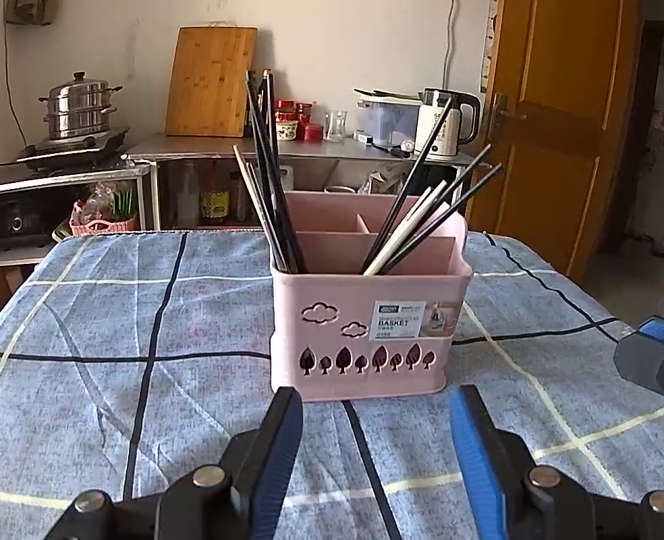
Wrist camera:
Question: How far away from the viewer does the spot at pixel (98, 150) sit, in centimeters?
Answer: The camera is 107.2 centimeters from the spot at pixel (98, 150).

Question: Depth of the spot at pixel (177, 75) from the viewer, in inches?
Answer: I'd say 54.9 inches.

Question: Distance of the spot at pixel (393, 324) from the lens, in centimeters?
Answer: Approximately 30.2 centimeters.

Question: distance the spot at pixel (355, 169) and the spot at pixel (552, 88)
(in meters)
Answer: 0.889 meters or so.

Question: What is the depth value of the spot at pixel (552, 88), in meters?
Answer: Maybe 1.370 meters.

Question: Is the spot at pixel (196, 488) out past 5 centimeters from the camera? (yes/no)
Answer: Yes.

